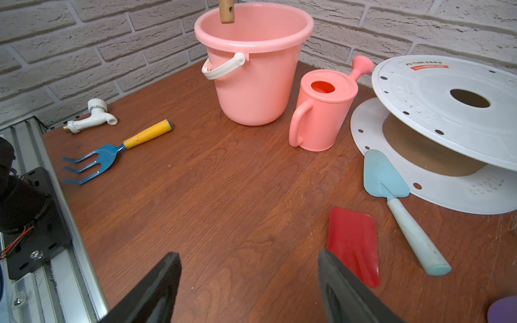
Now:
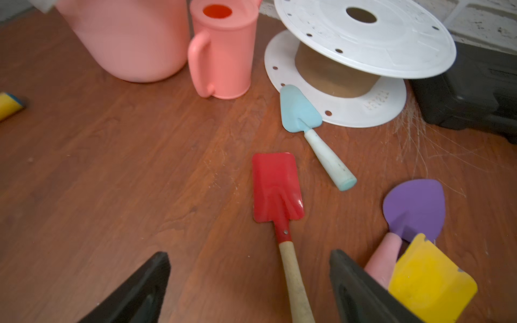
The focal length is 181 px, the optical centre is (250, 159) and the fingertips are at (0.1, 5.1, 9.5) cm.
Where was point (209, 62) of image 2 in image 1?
[306, 122]
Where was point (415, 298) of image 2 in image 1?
out of view
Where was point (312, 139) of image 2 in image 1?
[396, 208]
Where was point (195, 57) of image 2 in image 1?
[298, 118]
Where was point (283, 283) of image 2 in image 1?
out of view
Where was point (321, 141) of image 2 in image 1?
[407, 214]
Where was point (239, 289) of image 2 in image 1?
out of view
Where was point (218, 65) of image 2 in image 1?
[312, 124]
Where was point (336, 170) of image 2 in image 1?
[424, 249]
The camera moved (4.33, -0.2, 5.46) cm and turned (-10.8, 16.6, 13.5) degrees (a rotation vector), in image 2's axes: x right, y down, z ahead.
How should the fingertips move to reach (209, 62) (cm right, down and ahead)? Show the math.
Same point in image 1: (306, 122)
Lens distortion: small
Without the rotation = (306, 122) rotated by (10.8, -16.6, -13.5) degrees = (240, 81)
Shift in x = 240 - 209 = 31 px
Pixels from centre = 240 - 250 = -10 px
Depth = (focal length × move right - pixels from centre × move ahead) / shift = (181 × 4.33 - (-10) × 5.46) / 31 = (783.73 - (-54.6)) / 31 = 838.33 / 31 = 27.0 cm
Right of the camera ≈ -6.1 cm
Down from the camera ≈ -13.5 cm
Offset = (right, down, depth) - fingertips = (-6.1, -13.5, 27.0) - (0.1, 5.1, 9.5) = (-6.2, -18.6, 17.5) cm
Would closing now pinch that exact spot? no
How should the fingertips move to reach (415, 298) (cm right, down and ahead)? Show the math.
Same point in image 1: out of view, so can't triangulate
Estimated depth ≈ 20.2 cm
Right of the camera ≈ 18.4 cm
Down from the camera ≈ 14.5 cm
Offset = (right, down, depth) - fingertips = (18.4, 14.5, 20.2) - (0.1, 5.1, 9.5) = (18.3, 9.4, 10.7) cm
Would closing now pinch that exact spot? no
